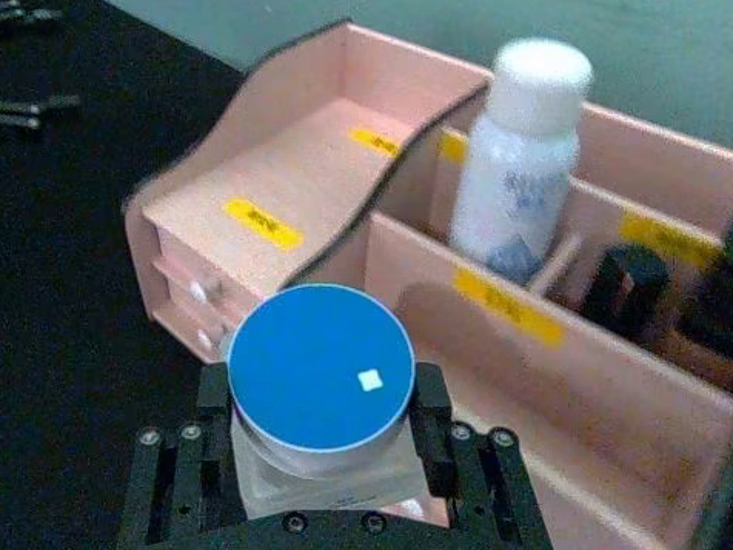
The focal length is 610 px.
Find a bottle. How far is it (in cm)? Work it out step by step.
Position in the image: (521, 162)
Endpoints: (487, 265), (555, 41)
Apparent span = sqrt((555 - 487)^2 + (265 - 41)^2) = 234 px
True span: about 9.8 cm
Distance = focal length * true span / apparent span = 610 * 9.8 / 234 = 25.5 cm
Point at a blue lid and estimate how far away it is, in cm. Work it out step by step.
Position in the image: (319, 356)
Endpoints: (228, 367), (413, 367)
Apparent span = 413 - 228 = 185 px
True span: about 4.4 cm
Distance = focal length * true span / apparent span = 610 * 4.4 / 185 = 14.5 cm
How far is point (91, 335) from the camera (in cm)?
36.8
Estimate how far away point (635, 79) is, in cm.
36.0
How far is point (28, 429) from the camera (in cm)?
31.9
